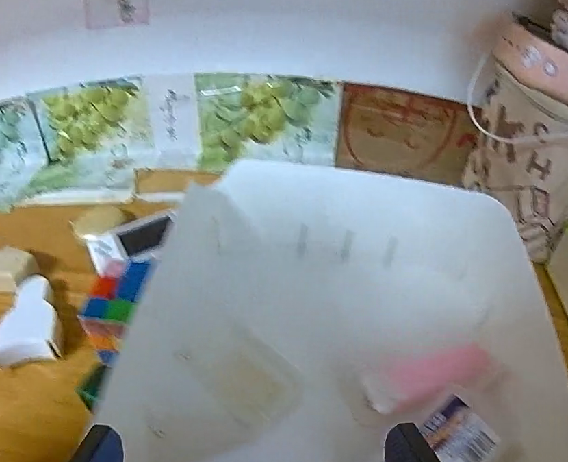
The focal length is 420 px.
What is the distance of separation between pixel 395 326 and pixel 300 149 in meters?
0.25

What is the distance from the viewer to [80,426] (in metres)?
0.23

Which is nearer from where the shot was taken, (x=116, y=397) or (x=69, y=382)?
(x=116, y=397)

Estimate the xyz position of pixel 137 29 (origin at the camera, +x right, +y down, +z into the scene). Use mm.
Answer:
(-147, -220, 392)

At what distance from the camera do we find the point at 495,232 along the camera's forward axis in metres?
0.30

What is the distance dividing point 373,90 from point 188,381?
34.5cm

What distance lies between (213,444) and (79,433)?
9.1 centimetres

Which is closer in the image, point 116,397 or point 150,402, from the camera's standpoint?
point 116,397

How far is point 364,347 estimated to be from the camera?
0.29 m

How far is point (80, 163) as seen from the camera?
1.569 feet

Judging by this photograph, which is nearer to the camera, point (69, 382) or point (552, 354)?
point (552, 354)

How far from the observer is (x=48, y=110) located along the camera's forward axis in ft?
1.45

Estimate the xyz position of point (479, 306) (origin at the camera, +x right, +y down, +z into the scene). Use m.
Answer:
(0.160, 0.054, 0.314)

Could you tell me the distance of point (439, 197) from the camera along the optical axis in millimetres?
312

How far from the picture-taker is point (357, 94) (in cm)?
43.9

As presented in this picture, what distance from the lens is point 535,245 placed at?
0.37 meters

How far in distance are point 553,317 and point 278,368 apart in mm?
265
